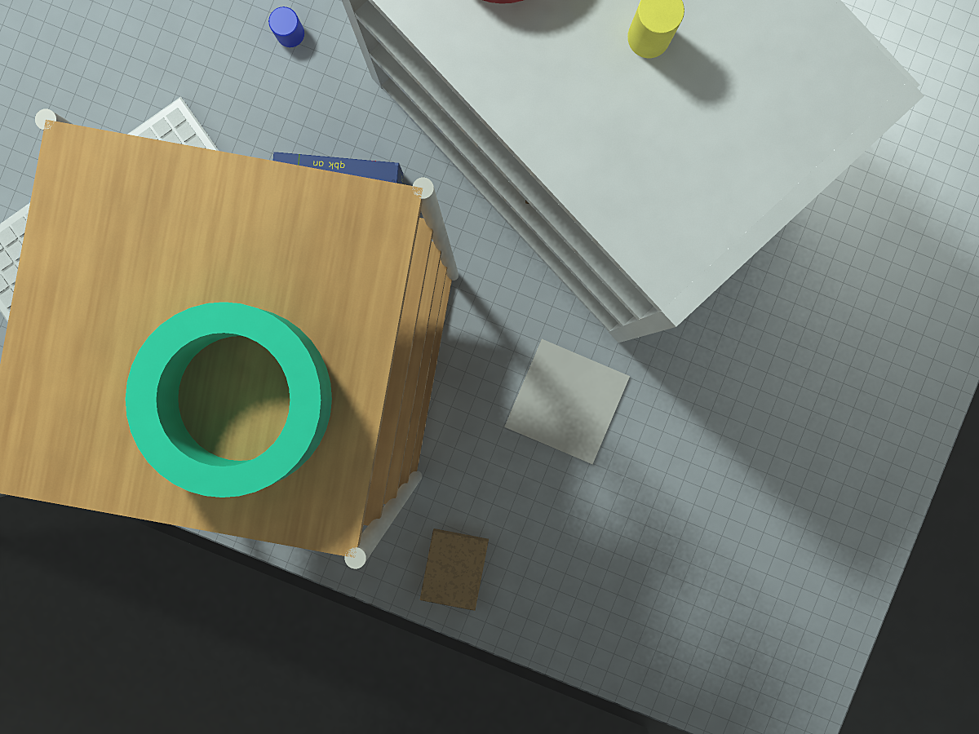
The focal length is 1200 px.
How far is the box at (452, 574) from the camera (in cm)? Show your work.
Actual size ~ 8.1 cm
Edges: (447, 605), (461, 533)
Apparent size = sqrt((461 - 447)**2 + (605 - 533)**2) = 73 px
Depth = focal length * actual size / apparent size = 1200 * 8.1 / 73 = 133.2 cm
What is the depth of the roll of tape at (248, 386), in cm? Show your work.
Actual size ~ 11.4 cm
Edges: (135, 439), (319, 355)
Apparent size = sqrt((319 - 135)**2 + (439 - 355)**2) = 202 px
Depth = focal length * actual size / apparent size = 1200 * 11.4 / 202 = 67.7 cm
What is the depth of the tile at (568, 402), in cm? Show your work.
Actual size ~ 10.6 cm
Edges: (522, 382), (610, 420)
Apparent size = sqrt((610 - 522)**2 + (420 - 382)**2) = 96 px
Depth = focal length * actual size / apparent size = 1200 * 10.6 / 96 = 132.5 cm
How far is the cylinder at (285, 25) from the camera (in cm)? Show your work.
Actual size ~ 4.5 cm
Edges: (276, 8), (296, 45)
Apparent size = sqrt((296 - 276)**2 + (45 - 8)**2) = 42 px
Depth = focal length * actual size / apparent size = 1200 * 4.5 / 42 = 128.6 cm
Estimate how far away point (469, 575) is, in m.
1.316
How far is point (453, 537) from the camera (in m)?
1.316
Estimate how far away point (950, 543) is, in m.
2.255
